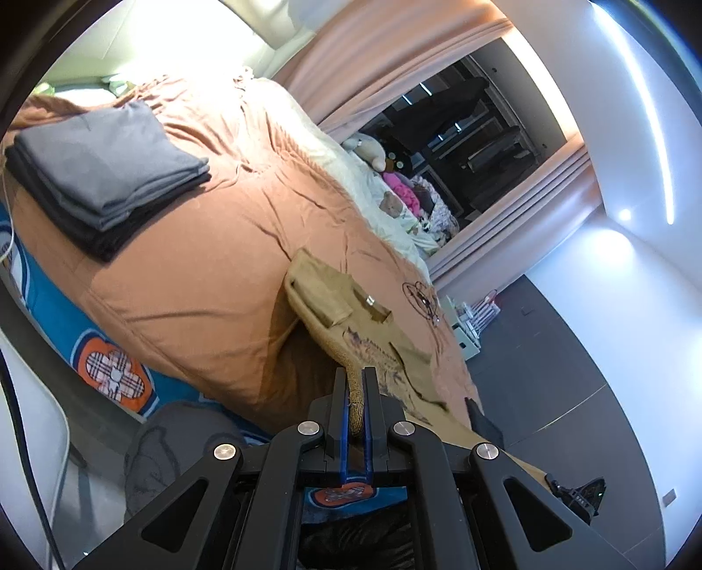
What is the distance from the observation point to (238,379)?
29.6 centimetres

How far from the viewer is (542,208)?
5.489 feet

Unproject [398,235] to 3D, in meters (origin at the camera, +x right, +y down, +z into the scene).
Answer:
(0.266, -0.388, 1.482)

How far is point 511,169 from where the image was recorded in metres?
1.933

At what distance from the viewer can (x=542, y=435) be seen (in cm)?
124.0

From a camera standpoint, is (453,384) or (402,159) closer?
(453,384)

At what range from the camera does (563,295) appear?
1688 millimetres

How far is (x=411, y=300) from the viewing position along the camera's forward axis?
1.154 m

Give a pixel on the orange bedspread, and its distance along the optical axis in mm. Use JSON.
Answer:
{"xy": [184, 272], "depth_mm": 317}

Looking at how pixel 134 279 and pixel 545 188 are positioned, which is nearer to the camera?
pixel 134 279

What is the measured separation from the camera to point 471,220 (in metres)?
2.439

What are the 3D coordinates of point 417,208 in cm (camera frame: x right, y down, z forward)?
(52.2, -75.1, 199.5)

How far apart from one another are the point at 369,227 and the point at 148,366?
118.6cm

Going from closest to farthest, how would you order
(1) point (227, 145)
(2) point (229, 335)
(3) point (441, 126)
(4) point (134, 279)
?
1. (4) point (134, 279)
2. (2) point (229, 335)
3. (1) point (227, 145)
4. (3) point (441, 126)

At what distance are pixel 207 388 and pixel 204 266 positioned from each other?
0.596ft

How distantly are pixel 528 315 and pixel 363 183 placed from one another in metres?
1.634

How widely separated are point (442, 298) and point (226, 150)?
191.5cm

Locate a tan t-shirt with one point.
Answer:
(347, 303)

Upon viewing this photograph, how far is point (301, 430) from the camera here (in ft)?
0.245
